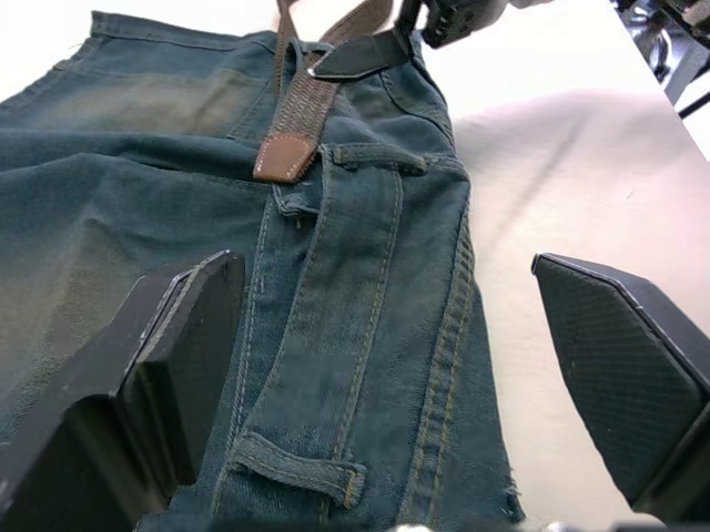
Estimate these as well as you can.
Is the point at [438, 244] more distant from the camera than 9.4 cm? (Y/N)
Y
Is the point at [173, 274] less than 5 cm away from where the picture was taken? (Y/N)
N
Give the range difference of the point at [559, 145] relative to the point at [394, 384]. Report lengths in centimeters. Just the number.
16.3
